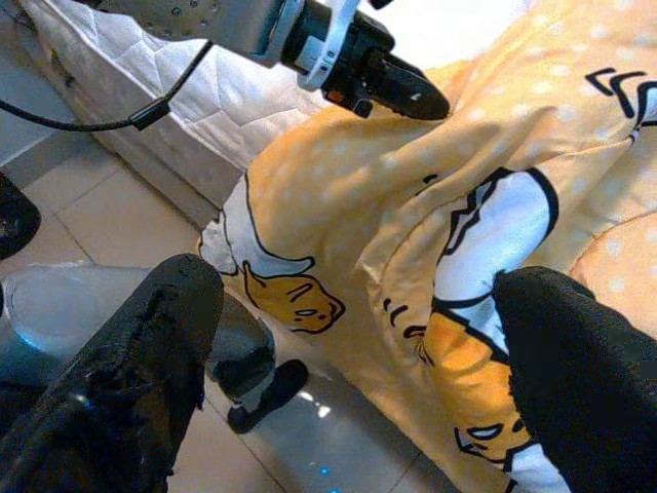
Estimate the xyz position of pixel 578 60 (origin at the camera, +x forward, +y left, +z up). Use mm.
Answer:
(284, -172, 125)

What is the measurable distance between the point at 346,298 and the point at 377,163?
18.4 cm

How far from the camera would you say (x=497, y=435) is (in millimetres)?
299

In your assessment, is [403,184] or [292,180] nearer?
[403,184]

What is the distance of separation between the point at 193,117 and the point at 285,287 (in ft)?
0.825

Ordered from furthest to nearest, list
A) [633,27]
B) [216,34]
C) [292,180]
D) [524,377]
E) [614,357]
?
[292,180], [633,27], [216,34], [524,377], [614,357]

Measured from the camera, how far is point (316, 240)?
416 mm

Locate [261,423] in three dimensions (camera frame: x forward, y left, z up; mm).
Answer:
(802, 129, -350)

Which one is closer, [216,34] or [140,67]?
[216,34]

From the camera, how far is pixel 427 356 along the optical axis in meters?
0.332

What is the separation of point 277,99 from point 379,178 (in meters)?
0.179

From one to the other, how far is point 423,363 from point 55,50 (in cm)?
95.5

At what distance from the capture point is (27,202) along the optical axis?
1.066 meters

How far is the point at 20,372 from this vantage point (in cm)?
31.8

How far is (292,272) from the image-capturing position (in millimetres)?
480

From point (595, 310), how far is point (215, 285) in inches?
3.08

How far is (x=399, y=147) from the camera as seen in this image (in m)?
0.328

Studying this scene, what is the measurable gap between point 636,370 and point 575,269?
0.261 metres

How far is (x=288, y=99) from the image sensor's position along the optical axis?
439mm

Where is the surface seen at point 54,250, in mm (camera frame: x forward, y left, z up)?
(1038, 684, -18)

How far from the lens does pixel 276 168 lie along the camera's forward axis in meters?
0.426

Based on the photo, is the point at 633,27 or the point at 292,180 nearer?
the point at 633,27

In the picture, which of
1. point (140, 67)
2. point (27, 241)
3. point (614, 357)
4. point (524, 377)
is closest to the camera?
point (614, 357)
